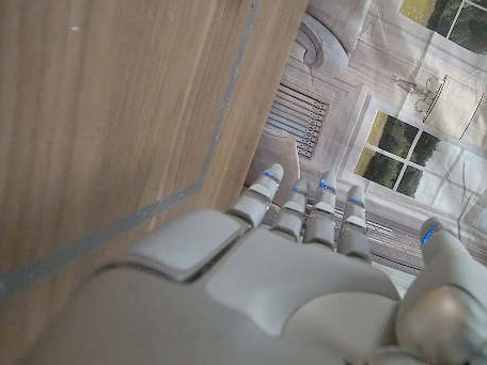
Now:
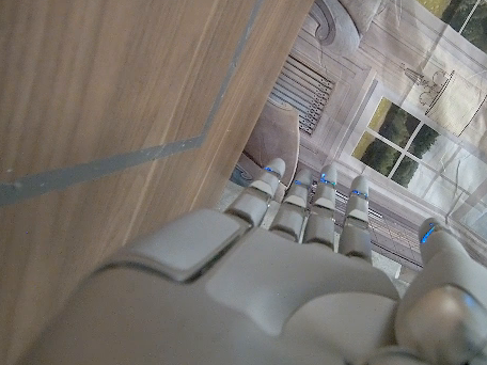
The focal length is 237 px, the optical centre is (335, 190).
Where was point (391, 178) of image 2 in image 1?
[396, 190]
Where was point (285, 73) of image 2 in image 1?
[278, 101]
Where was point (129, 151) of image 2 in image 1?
[124, 215]
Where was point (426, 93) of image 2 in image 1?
[421, 101]
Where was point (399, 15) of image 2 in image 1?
[385, 29]
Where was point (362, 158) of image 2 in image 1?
[365, 174]
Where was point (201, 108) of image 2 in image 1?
[196, 154]
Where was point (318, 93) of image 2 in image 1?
[313, 116]
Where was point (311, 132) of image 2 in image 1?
[310, 156]
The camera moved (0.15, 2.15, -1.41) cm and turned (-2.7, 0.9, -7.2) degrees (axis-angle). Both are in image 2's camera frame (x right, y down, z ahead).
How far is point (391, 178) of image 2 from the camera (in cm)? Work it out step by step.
Match in image 1: (396, 190)
Lens distortion: small
With the camera's turn undone = (396, 190) rotated by (2.7, -0.9, 7.2) degrees = (392, 186)
Parallax in y = 186 - 178 = 8 px, too small to triangulate
Depth by eye ≈ 68.5 cm
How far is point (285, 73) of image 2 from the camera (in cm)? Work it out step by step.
Match in image 1: (278, 101)
Lens distortion: small, but non-square pixels can throw off triangulation
Depth by eye ≈ 58.2 cm
